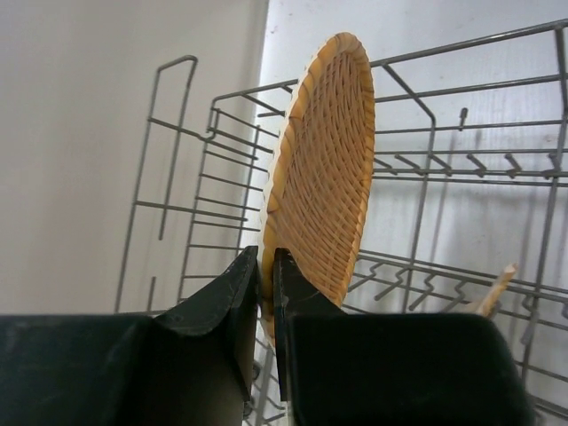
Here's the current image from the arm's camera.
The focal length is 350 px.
Q: What's the depth of the point at 98,67 in this frame in cm? Digits only.
A: 44.6
Q: How much extra distance from the camera does the point at 104,74 have compared with the point at 377,359 in cm? Digits only.
A: 42.0
Q: The point at 66,220 and the point at 209,258: which one is nearer to the camera?
A: point at 66,220
Q: Work out how far the point at 342,138 is from the camera's viewpoint. Report lengths in cm. Digits only.
A: 21.5
Q: Depth of the point at 67,156 from the viewer in cm? Digits only.
A: 42.2
